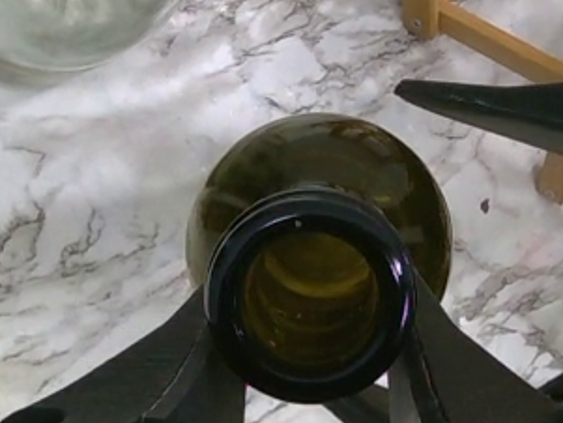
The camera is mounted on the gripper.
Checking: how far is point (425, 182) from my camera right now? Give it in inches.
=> 7.6 in.
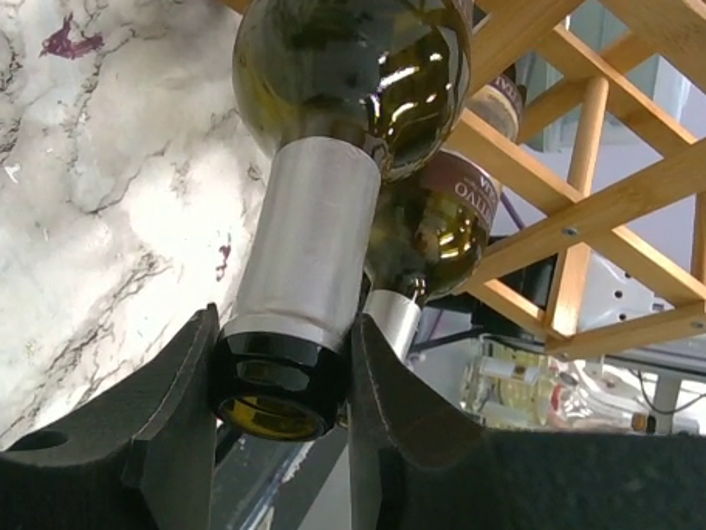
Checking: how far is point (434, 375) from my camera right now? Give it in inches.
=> 29.7 in.
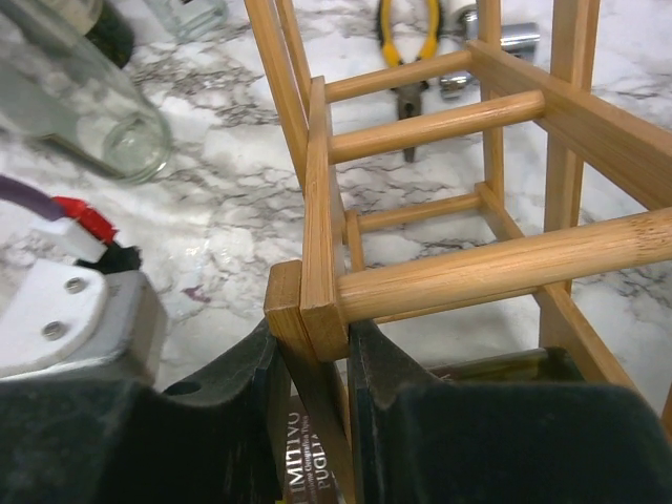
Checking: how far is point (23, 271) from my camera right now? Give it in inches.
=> 14.9 in.
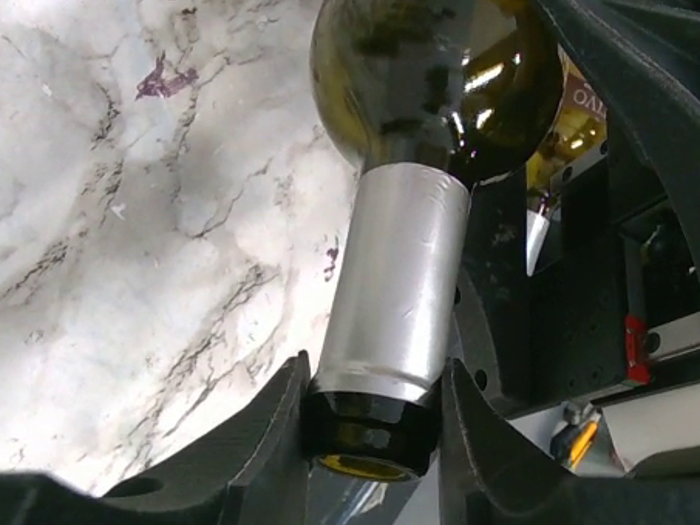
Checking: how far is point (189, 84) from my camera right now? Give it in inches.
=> 9.6 in.
